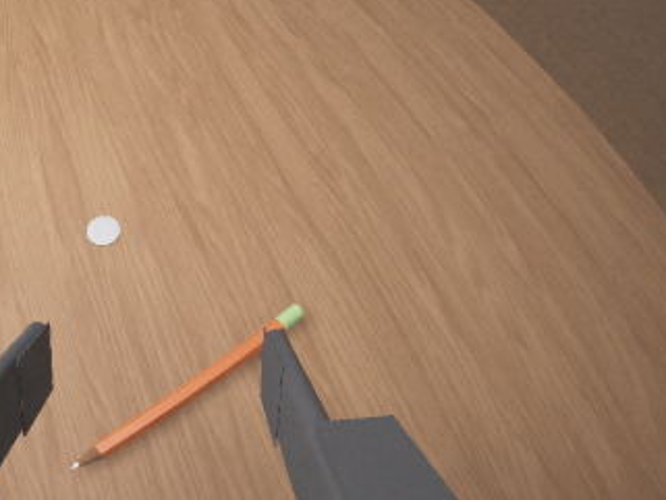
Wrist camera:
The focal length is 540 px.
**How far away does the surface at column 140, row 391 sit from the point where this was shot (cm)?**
24.7

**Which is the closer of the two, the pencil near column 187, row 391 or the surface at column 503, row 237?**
pencil near column 187, row 391

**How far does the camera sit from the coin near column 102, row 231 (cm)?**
28.2

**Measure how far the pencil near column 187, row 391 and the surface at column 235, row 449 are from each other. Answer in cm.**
3.7

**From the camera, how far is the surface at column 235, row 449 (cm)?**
24.5

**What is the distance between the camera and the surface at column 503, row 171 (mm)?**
374

